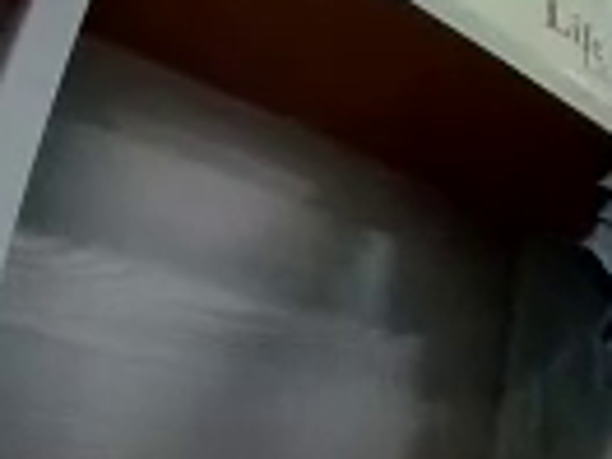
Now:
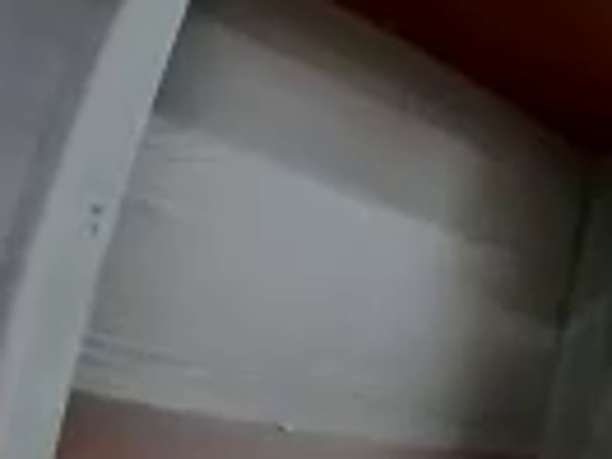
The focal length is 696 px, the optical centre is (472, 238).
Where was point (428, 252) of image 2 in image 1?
[344, 348]
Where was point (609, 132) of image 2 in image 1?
[531, 206]
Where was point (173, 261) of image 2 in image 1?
[75, 385]
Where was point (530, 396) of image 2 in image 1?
out of view
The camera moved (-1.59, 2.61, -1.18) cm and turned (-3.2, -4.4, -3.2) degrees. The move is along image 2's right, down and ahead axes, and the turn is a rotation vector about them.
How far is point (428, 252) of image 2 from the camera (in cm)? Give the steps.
Match in image 1: (344, 348)
Lens distortion: small
With the camera's turn undone = (344, 348) rotated by (3.2, 4.4, 3.2) degrees = (395, 302)
Disparity in y = 302 - 252 = 50 px
Pixels from centre = 302 - 238 = 64 px
Depth = (focal length * move down - pixels from centre * move ahead) / disparity = (696 * 2.61 - 64 * (-1.18)) / 50 = (1816.56 - (-75.52)) / 50 = 1892.08 / 50 = 37.8 cm
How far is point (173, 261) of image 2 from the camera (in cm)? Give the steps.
Match in image 1: (75, 385)
Lens distortion: too large to triangulate
Depth by eye ~ 28.3 cm
